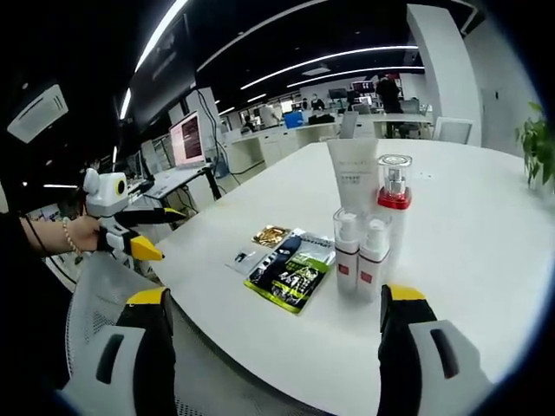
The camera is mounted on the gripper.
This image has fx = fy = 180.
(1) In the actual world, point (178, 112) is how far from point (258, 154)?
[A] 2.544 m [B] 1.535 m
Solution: [A]
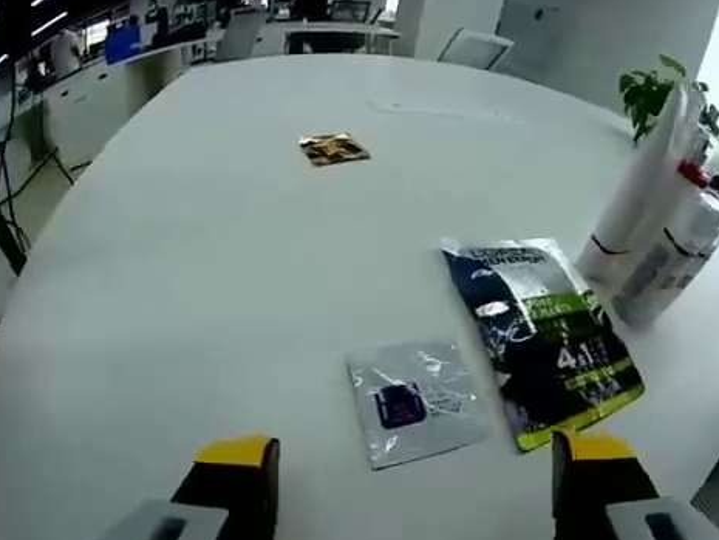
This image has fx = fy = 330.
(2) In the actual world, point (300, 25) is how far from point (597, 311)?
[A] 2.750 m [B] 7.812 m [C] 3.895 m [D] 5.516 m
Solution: [A]
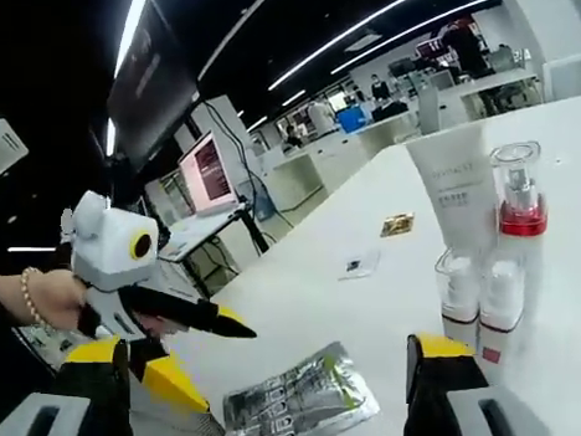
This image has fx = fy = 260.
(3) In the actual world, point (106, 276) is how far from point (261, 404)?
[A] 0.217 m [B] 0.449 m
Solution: [A]
